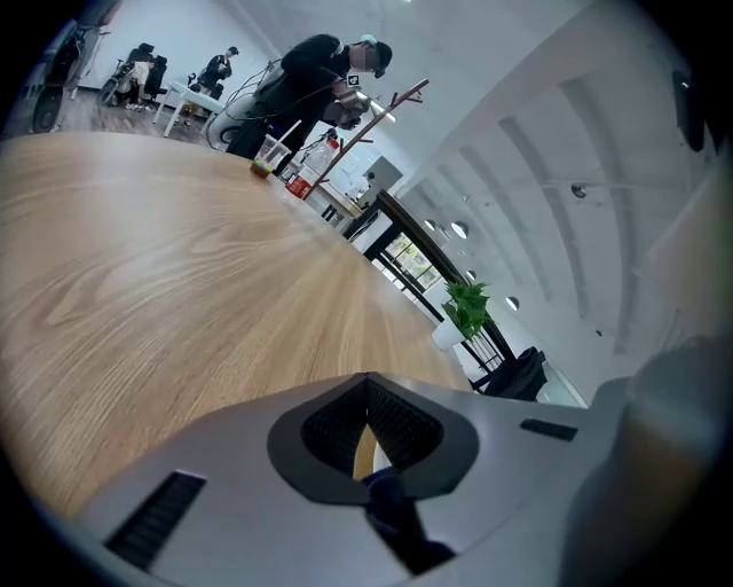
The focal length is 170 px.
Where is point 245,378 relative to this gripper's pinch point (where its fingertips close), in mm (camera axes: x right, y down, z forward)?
(-100, 15, -1)

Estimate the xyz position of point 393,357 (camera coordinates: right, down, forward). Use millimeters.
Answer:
(52, 123, 304)

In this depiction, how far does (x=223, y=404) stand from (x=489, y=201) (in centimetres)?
528.8

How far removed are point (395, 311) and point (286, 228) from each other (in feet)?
1.164

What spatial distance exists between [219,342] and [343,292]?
0.770 ft

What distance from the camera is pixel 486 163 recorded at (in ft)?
8.969

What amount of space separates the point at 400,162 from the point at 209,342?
5.517 meters

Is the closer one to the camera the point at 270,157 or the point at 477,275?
the point at 270,157

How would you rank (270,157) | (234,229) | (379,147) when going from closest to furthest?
(234,229)
(270,157)
(379,147)

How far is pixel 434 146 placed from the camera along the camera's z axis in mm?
3718

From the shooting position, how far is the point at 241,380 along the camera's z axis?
0.106 metres

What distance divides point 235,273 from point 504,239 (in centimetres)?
587.8

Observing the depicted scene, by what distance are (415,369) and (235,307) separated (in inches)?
12.87

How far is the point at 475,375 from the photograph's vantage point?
13.479 feet

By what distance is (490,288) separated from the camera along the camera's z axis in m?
5.247

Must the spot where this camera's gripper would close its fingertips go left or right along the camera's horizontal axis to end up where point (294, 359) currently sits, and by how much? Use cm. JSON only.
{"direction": "left", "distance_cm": 7.7}

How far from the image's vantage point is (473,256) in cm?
533.6

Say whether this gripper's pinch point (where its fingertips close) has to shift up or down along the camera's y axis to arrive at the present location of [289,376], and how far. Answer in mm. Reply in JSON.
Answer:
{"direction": "down", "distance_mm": 24}

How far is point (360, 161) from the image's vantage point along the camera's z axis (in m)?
4.149

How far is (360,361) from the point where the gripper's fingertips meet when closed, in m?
0.126

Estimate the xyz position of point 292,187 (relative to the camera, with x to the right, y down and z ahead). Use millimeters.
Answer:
(-197, -280, 411)

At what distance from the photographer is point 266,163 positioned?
16.18 inches

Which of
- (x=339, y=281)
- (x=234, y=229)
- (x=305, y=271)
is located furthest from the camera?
(x=339, y=281)

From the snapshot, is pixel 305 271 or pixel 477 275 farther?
pixel 477 275

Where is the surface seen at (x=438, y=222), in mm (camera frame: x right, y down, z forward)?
(2541, -2351, 5562)

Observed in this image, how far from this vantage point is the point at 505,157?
221.5 cm
